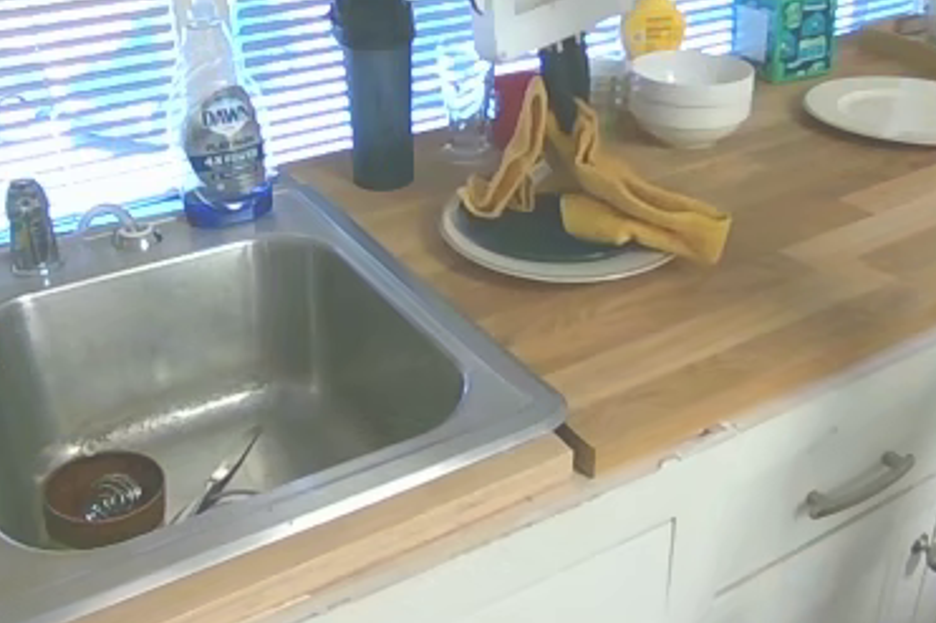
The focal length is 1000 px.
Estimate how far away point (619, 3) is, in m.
1.00
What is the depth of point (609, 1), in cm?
99.4
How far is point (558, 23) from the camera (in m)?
0.95
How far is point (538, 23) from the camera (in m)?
0.94
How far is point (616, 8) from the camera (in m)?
1.00
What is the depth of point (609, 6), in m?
0.99
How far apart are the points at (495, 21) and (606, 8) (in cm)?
14.9
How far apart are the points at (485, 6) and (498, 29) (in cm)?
2.4
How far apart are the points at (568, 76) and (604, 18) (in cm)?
7.0
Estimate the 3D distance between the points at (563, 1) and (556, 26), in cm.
2.6
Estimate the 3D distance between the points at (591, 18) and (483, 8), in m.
0.13
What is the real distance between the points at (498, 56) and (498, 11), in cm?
4.1
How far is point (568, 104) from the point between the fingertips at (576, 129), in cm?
3.6
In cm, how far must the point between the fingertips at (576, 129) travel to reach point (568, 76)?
6.2
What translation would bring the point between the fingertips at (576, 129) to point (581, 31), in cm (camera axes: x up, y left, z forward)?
9.3, 0.1, -4.2
